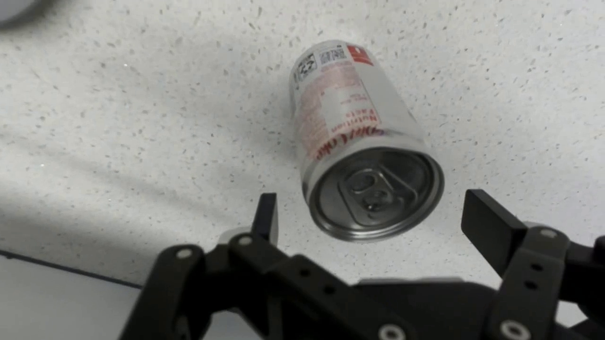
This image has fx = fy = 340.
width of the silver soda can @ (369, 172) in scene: 4.9 cm
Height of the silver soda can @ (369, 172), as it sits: 10.5 cm
